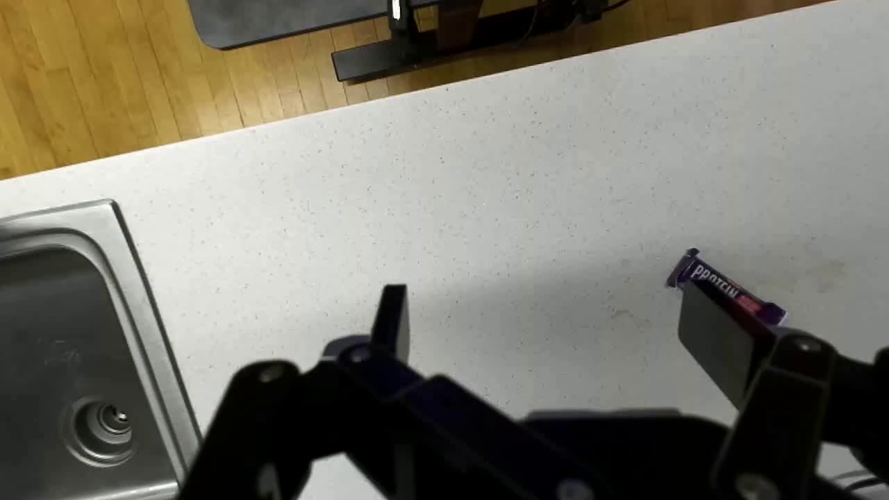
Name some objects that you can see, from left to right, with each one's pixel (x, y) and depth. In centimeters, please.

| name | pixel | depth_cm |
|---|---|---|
| stainless steel sink | [94, 404] | 60.3 |
| purple protein bar | [690, 267] | 57.2 |

